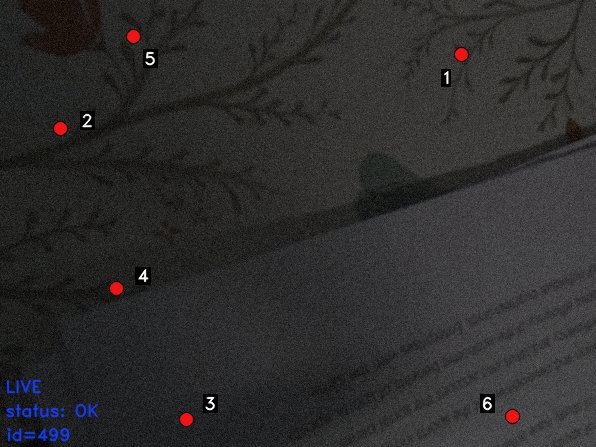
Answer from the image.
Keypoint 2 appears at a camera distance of 11.2 centimetres.
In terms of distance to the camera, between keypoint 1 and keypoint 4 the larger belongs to keypoint 1.
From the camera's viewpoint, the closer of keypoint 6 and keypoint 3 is keypoint 3.
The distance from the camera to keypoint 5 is 11.9 centimetres.
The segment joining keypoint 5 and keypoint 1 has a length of 7.9 centimetres.
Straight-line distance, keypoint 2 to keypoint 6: 12.4 centimetres.
